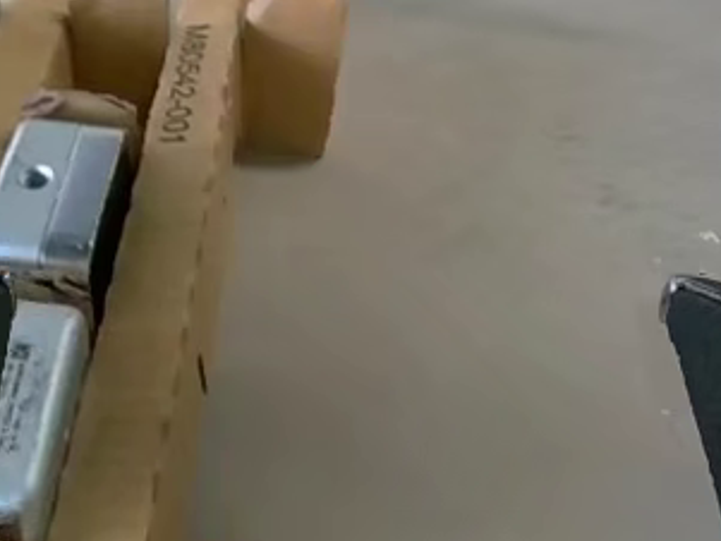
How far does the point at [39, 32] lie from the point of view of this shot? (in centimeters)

Depth: 21.9cm.

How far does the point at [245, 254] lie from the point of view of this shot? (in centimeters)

Depth: 22.8cm.

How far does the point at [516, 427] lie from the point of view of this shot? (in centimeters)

Depth: 20.5cm.

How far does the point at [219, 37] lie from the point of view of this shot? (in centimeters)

Depth: 21.9cm.

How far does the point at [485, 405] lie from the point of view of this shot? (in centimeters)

Depth: 20.8cm.

